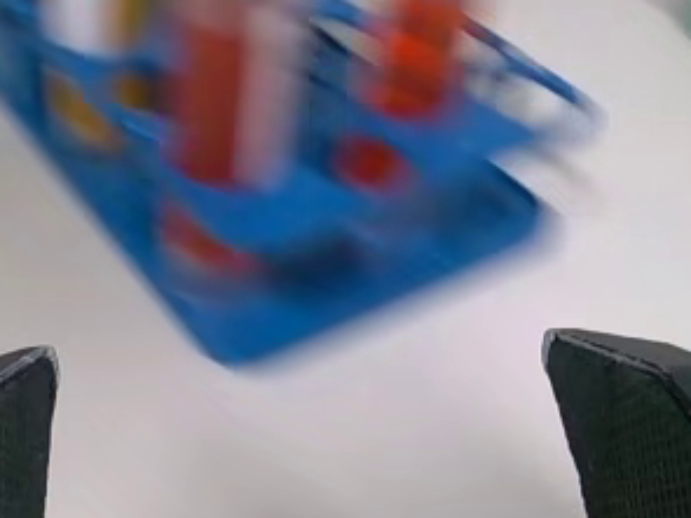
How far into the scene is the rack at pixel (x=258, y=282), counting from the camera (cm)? 25.5cm.
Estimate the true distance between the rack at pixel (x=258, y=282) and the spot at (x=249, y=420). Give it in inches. 1.7in.
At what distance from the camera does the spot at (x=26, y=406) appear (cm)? 8.8cm.
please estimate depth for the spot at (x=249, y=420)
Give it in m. 0.229m.
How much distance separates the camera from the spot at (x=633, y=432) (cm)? 8.7cm.
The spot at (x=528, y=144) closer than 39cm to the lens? Yep.
